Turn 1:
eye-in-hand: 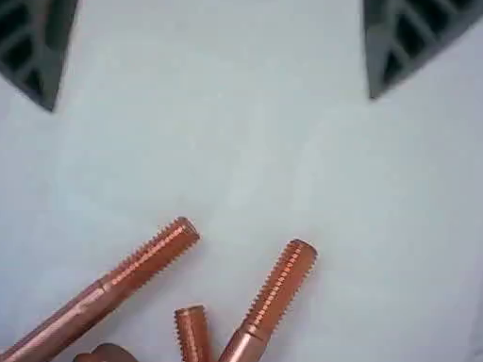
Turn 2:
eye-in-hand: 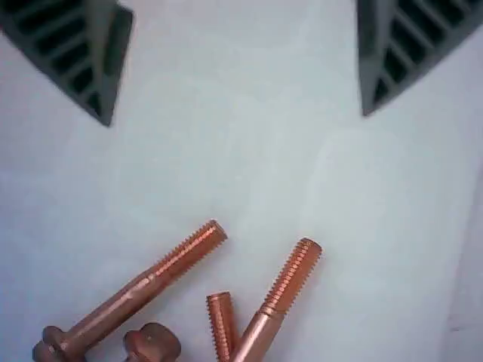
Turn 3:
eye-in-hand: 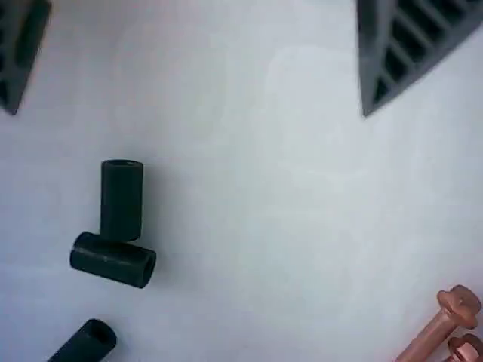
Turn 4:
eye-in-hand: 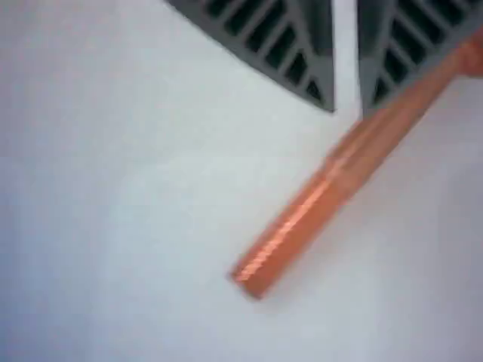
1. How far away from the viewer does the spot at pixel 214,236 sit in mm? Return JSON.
{"estimate_mm": 180}
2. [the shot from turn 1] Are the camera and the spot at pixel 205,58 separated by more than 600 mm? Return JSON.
{"estimate": false}
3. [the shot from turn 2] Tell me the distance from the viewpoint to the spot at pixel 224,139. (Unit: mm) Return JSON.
{"estimate_mm": 212}
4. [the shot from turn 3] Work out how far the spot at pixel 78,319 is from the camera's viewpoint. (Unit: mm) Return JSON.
{"estimate_mm": 260}
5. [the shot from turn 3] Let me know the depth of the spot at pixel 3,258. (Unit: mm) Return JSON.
{"estimate_mm": 261}
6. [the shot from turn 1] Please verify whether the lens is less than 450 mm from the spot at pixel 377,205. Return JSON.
{"estimate": true}
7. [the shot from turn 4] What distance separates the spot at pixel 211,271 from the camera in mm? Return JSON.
{"estimate_mm": 181}
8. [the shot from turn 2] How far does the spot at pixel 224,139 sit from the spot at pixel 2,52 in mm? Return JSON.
{"estimate_mm": 155}
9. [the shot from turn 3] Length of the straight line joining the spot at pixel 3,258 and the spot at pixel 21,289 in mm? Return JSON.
{"estimate_mm": 28}
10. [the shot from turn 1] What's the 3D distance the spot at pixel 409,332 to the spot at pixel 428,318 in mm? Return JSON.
{"estimate_mm": 14}
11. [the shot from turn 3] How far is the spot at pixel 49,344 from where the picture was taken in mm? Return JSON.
{"estimate_mm": 256}
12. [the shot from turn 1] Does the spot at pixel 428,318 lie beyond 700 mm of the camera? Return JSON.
{"estimate": false}
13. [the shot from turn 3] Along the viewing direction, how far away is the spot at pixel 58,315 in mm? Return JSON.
{"estimate_mm": 259}
